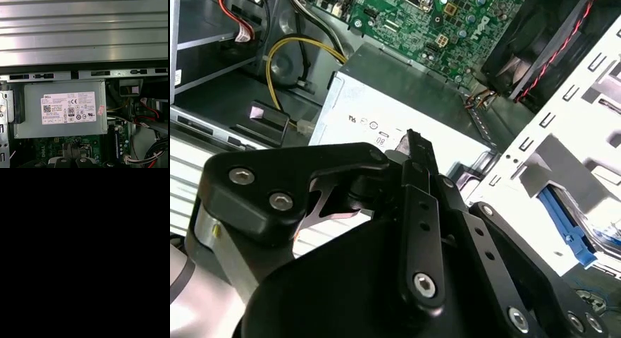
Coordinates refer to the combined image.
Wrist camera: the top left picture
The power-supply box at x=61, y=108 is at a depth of 0.22 m.
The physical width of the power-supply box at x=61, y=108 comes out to 0.08 m.
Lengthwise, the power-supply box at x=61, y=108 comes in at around 0.11 m.
